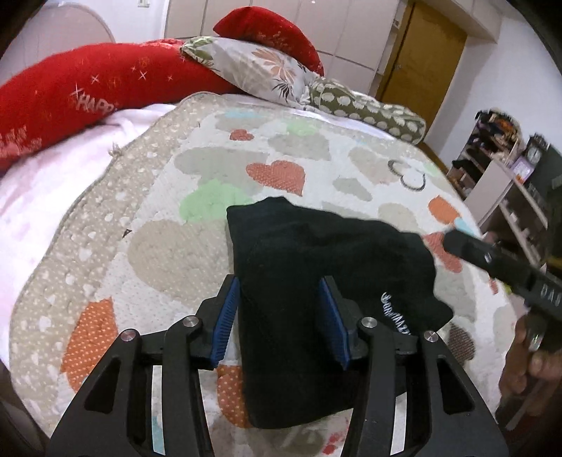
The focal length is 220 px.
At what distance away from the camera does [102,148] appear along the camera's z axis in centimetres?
30.5

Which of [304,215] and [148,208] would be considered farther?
[148,208]

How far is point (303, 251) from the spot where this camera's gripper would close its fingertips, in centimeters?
4.6

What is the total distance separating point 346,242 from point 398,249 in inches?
2.28

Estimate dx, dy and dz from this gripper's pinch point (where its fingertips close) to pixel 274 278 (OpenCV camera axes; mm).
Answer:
(-2, 0, 21)

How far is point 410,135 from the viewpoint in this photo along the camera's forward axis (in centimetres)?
58.5

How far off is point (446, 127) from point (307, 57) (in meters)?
2.62

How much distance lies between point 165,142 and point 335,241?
324 mm

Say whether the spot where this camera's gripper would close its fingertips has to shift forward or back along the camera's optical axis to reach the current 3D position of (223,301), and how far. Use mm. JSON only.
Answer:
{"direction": "back", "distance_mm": 36}

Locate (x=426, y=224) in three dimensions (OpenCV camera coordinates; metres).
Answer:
(0.262, -0.009, 0.316)

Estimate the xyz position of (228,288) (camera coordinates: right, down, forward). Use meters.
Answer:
(-0.025, 0.030, 0.106)

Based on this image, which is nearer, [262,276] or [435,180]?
[262,276]

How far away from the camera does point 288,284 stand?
5.88 inches

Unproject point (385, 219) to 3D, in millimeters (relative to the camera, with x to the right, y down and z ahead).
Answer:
(161, -15, 297)

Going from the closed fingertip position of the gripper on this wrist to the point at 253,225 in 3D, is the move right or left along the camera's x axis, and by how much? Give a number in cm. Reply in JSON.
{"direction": "left", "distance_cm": 2.2}

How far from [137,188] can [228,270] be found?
174 millimetres

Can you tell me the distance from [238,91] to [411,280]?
67.3 centimetres

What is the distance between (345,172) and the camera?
0.36 meters

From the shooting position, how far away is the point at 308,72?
703mm

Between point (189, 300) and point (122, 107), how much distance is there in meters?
0.53

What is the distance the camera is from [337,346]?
76 millimetres

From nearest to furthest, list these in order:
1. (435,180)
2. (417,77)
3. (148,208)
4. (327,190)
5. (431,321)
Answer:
1. (431,321)
2. (148,208)
3. (327,190)
4. (435,180)
5. (417,77)

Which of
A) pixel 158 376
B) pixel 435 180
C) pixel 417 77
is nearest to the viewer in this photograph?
pixel 158 376

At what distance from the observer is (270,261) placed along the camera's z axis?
0.522 feet

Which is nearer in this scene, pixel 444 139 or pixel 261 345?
pixel 261 345

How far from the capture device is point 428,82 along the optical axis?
1830mm

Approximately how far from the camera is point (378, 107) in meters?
0.58
